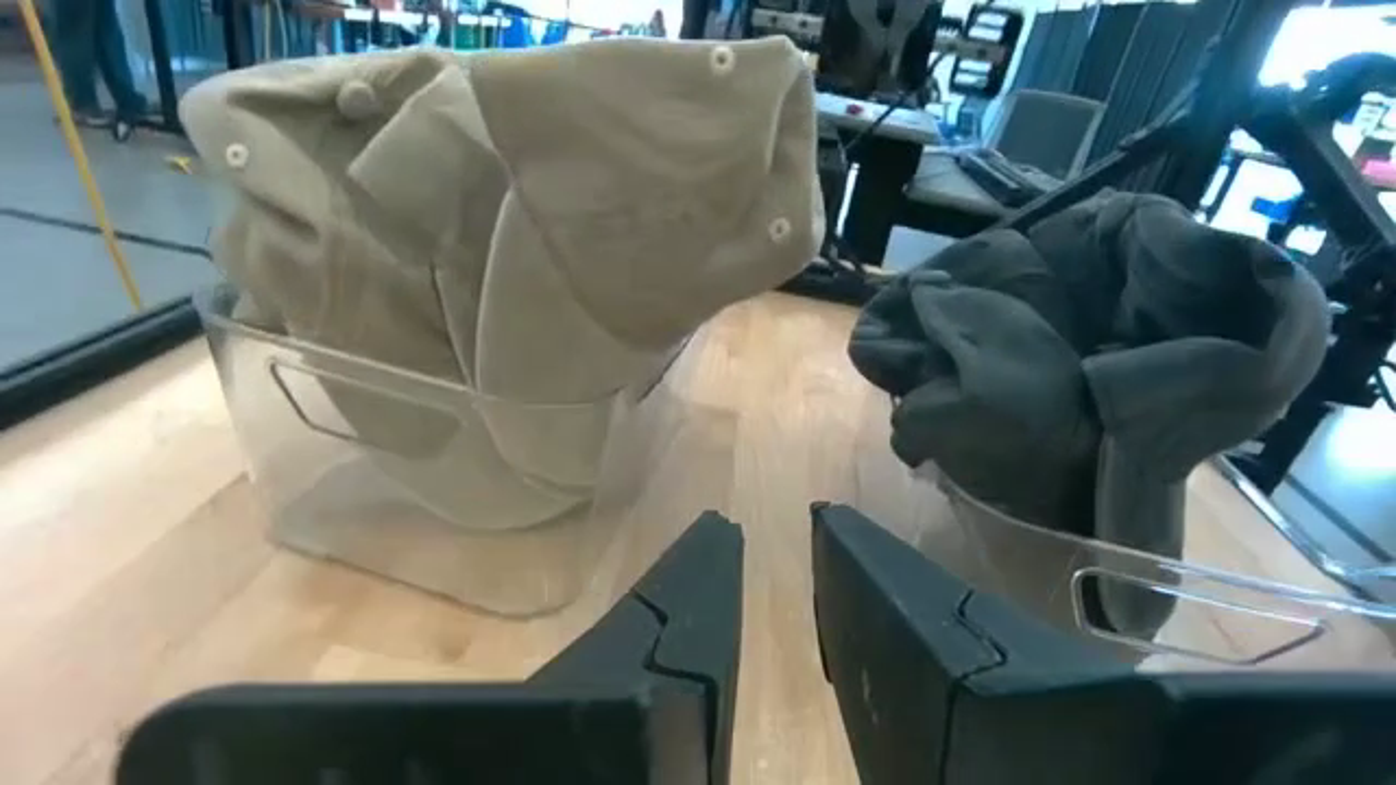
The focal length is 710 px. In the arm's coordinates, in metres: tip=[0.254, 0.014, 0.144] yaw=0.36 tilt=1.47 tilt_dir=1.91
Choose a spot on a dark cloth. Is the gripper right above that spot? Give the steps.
Dark cloth: at (1141, 378)
Going straight down, the gripper lands: below the image
Error right in the image: about 0.131 m
Error up in the image: about 0.115 m
Image right, in the arm's axes = (cos(yaw), sin(yaw)) = (cos(0.36), sin(0.36)) = (0.936, 0.352)
Image up, in the arm's axes = (-sin(yaw), cos(yaw)) = (-0.352, 0.936)
Move = error right * image right + error up * image up = 0.131 * (0.936, 0.352) + 0.115 * (-0.352, 0.936) = (0.082, 0.154) m
New position = tip + move = (0.254, 0.014) + (0.082, 0.154) = (0.336, 0.168) m
Length of the move = sqrt(0.082^2 + 0.154^2) = 0.174 m
Lined up (within 0.02 m)? 0.174 >= 0.02, so no
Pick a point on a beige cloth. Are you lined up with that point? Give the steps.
Beige cloth: at (515, 208)
Going straight down, the gripper lands: below the image
Error right in the image: about -0.080 m
Error up in the image: about 0.167 m
Image right, in the arm's axes = (cos(yaw), sin(yaw)) = (cos(0.36), sin(0.36)) = (0.936, 0.352)
Image up, in the arm's axes = (-sin(yaw), cos(yaw)) = (-0.352, 0.936)
Move = error right * image right + error up * image up = -0.080 * (0.936, 0.352) + 0.167 * (-0.352, 0.936) = (-0.134, 0.128) m
New position = tip + move = (0.254, 0.014) + (-0.134, 0.128) = (0.120, 0.142) m
Length of the move = sqrt((-0.134)^2 + 0.128^2) = 0.185 m
Lined up (within 0.02 m)? 0.185 >= 0.02, so no
